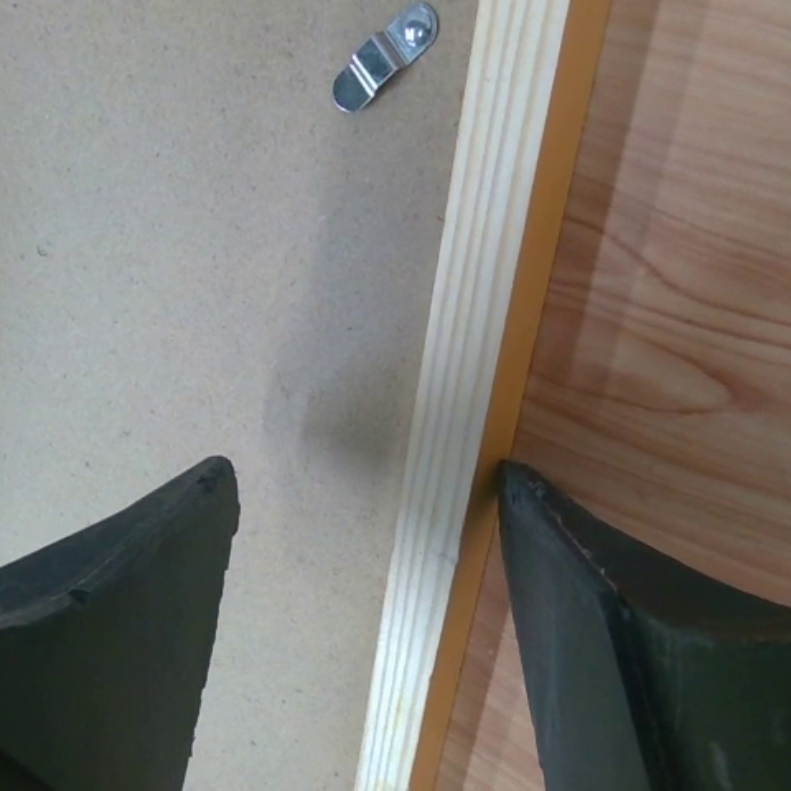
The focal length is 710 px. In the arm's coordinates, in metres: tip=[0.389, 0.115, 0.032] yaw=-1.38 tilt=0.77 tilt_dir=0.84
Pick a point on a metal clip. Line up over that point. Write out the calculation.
Metal clip: at (401, 42)
Where the gripper would land: (388, 463)
Error right in the image ≈ 0.008 m
Error up in the image ≈ 0.084 m
Image right, in the arm's axes = (cos(yaw), sin(yaw)) = (cos(-1.38), sin(-1.38)) = (0.190, -0.982)
Image up, in the arm's axes = (-sin(yaw), cos(yaw)) = (0.982, 0.190)
Move = error right × image right + error up × image up = 0.008 × (0.190, -0.982) + 0.084 × (0.982, 0.190) = (0.084, 0.008) m
Goal = tip + move = (0.389, 0.115) + (0.084, 0.008) = (0.473, 0.123) m
Length of the move = √(0.084² + 0.008²) = 0.084 m
Already lined up (within 0.02 m)? 0.084 ≥ 0.02, so no
